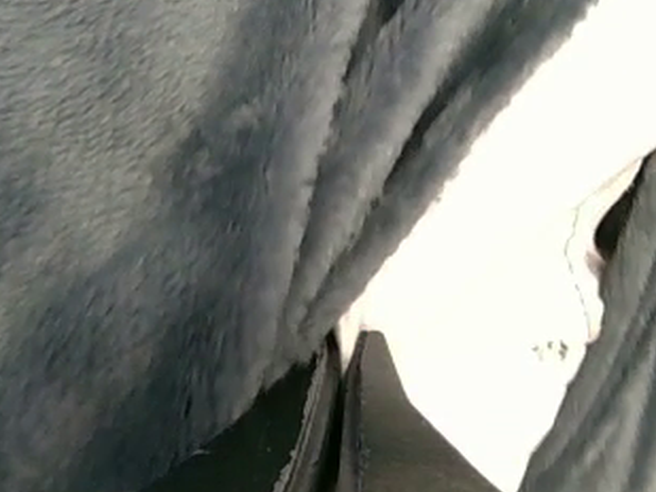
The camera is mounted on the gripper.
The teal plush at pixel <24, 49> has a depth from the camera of 13.8 cm.
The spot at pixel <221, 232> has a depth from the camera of 13.7 cm.
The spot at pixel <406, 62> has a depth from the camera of 13.9 cm.
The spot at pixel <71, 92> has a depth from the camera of 14.0 cm.
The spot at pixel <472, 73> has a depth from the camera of 14.8 cm.
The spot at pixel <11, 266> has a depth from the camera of 13.5 cm.
